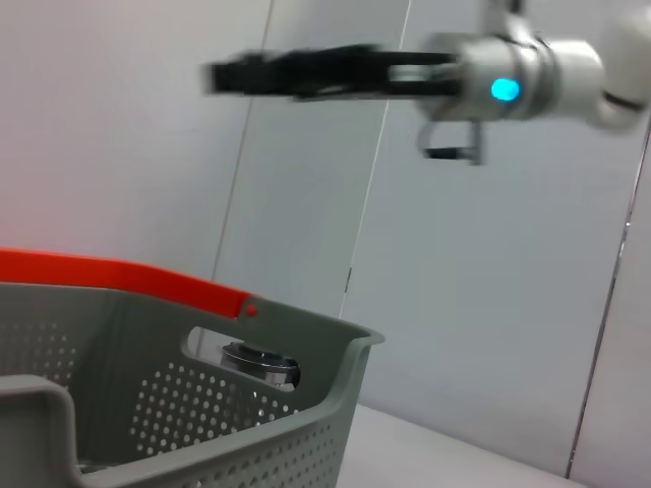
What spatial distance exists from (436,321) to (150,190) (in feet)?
1.791

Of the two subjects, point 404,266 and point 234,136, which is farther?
point 404,266

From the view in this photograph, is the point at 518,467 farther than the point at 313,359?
Yes

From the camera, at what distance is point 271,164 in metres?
0.753

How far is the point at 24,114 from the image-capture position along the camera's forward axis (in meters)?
0.453

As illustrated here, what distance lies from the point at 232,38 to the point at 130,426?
0.389 meters

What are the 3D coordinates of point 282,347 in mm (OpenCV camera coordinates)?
(-28, 75, 469)

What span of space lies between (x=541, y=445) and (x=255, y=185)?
546mm

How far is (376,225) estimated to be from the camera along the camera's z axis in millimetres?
1027

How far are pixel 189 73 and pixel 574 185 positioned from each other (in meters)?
0.582

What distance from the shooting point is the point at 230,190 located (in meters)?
0.688

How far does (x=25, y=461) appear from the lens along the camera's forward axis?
0.180 m

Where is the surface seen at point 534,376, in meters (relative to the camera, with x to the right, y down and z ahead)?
(0.309, 0.185, 0.896)

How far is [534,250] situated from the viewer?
36.01 inches

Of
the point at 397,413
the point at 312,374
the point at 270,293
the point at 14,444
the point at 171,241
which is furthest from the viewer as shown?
the point at 397,413

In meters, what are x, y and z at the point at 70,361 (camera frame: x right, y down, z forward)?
(-0.196, 0.090, 0.494)

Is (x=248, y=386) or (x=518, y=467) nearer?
(x=248, y=386)

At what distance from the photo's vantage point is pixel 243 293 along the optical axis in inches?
19.51

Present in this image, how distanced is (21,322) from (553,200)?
730mm

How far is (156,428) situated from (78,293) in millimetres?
125

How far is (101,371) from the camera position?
511 millimetres

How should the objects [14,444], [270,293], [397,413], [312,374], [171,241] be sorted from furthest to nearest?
1. [397,413]
2. [270,293]
3. [171,241]
4. [312,374]
5. [14,444]

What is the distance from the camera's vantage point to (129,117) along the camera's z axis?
53.8 centimetres
